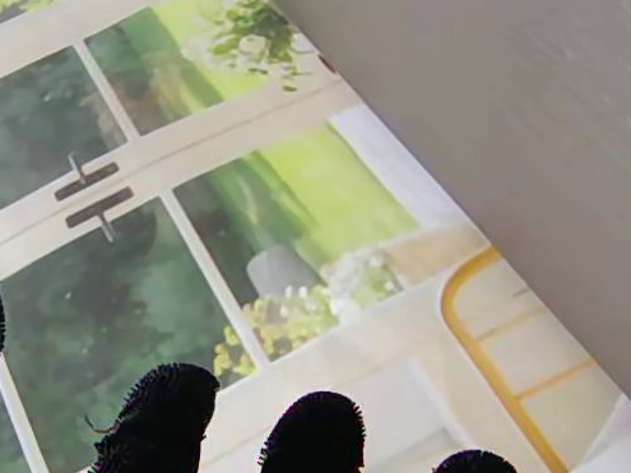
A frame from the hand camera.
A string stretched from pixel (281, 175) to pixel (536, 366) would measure 0.263 m.
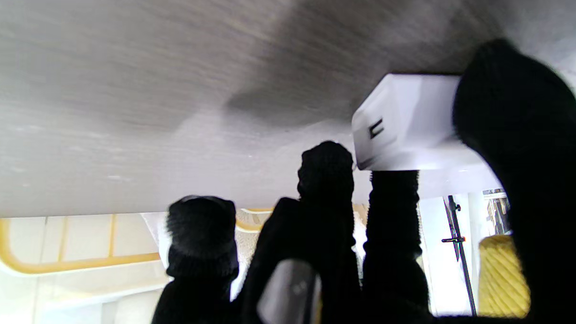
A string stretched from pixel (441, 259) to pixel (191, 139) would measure 1.184 m.
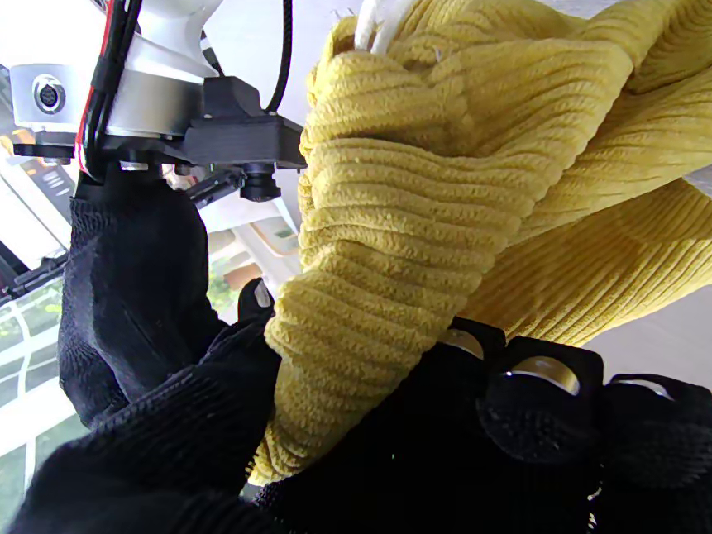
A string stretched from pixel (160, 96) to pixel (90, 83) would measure 0.023 m.
